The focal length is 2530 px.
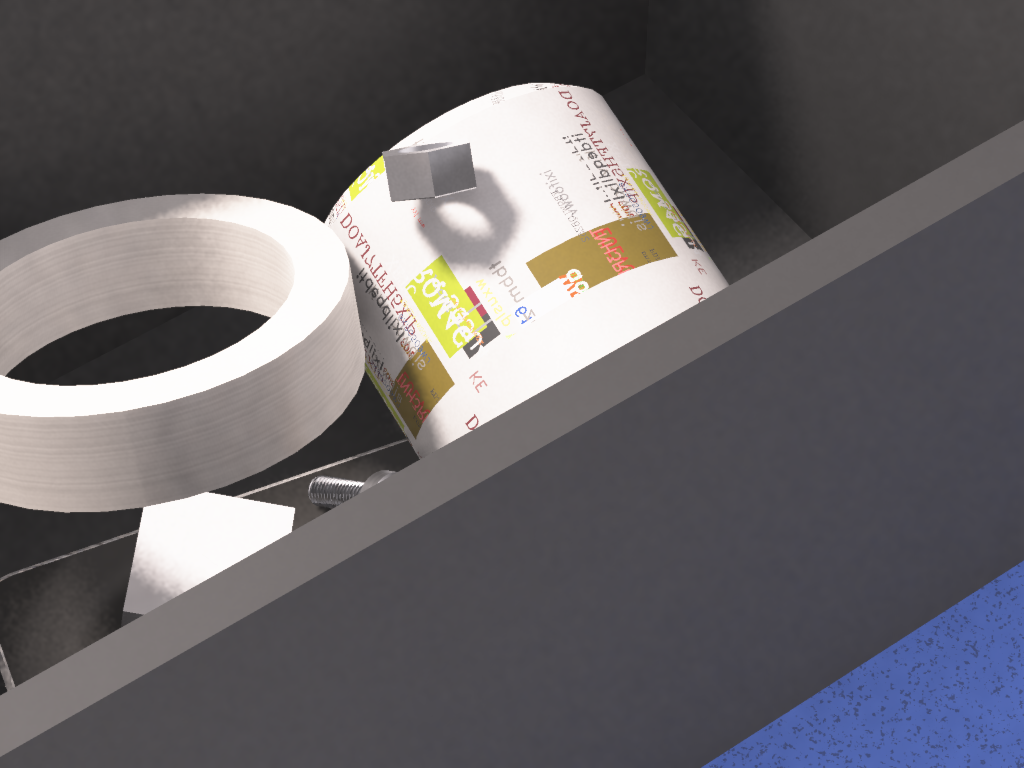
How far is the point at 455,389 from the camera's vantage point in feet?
1.875

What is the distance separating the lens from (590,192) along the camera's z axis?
0.577m

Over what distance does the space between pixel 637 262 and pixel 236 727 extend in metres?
0.164

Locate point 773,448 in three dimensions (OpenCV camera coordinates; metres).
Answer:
(0.053, 0.013, 0.512)

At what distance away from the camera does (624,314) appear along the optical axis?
0.564 m

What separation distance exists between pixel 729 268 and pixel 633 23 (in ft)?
0.259

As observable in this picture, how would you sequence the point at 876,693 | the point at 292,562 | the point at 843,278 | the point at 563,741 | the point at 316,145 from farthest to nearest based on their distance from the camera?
the point at 316,145 > the point at 876,693 > the point at 563,741 > the point at 843,278 > the point at 292,562

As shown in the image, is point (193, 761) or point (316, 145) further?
point (316, 145)

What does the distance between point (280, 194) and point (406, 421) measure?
0.366 feet

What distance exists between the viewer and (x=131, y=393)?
531mm

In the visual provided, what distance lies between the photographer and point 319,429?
55.3 cm

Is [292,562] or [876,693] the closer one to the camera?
[292,562]

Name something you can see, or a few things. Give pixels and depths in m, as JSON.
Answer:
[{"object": "nut", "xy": [429, 170], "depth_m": 0.553}]

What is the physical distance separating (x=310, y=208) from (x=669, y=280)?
0.150 m

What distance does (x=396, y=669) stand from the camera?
1.573ft

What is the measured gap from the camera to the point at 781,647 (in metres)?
0.586

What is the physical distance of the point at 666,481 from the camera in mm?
493

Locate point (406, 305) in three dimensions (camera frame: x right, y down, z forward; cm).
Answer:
(-2.4, -1.8, 57.8)
